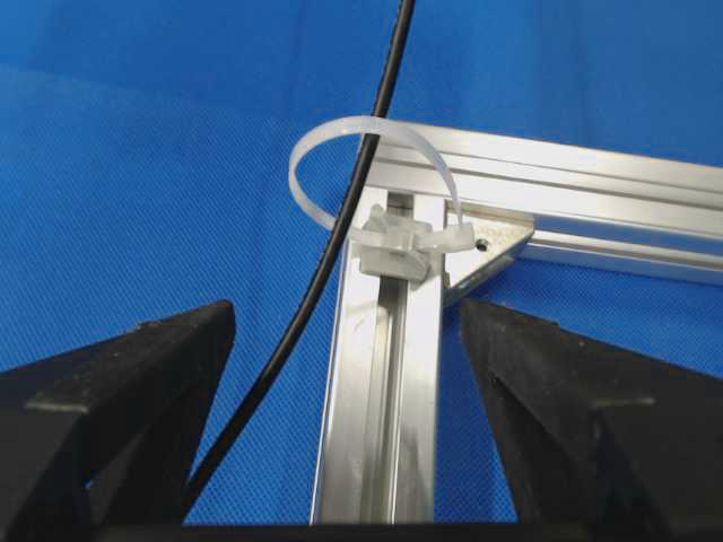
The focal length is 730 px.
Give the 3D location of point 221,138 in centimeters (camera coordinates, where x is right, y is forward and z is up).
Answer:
(-4.7, 25.5, 5.0)

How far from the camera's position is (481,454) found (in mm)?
213

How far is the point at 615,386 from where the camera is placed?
0.296 ft

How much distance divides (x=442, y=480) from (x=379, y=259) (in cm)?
6.5

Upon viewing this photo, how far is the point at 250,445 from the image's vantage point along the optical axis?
20.6 cm

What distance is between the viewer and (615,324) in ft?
0.778

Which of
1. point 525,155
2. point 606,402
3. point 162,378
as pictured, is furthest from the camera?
point 525,155

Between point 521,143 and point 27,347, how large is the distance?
162mm

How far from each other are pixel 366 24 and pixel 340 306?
137 millimetres

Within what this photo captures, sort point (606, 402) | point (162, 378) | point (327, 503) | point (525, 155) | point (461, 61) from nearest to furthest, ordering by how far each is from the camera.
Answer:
point (606, 402)
point (162, 378)
point (327, 503)
point (525, 155)
point (461, 61)

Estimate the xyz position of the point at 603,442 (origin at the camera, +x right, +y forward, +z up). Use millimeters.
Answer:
(28, 83, -18)

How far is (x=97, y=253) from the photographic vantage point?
0.230 meters

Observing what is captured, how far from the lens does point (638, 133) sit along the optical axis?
27.3cm

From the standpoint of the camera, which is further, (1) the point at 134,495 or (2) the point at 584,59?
(2) the point at 584,59

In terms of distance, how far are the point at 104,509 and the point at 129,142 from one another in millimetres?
172

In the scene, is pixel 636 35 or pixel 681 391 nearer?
pixel 681 391

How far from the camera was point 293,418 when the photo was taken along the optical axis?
0.691 feet

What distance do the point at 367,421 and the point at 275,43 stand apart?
0.156m

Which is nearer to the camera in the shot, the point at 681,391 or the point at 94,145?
the point at 681,391

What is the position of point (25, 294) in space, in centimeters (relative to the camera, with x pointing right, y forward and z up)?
(-10.0, 22.2, -0.4)

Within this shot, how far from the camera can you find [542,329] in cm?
12.1

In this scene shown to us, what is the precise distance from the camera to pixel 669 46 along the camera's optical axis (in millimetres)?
295

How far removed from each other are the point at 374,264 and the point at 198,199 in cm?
7.3
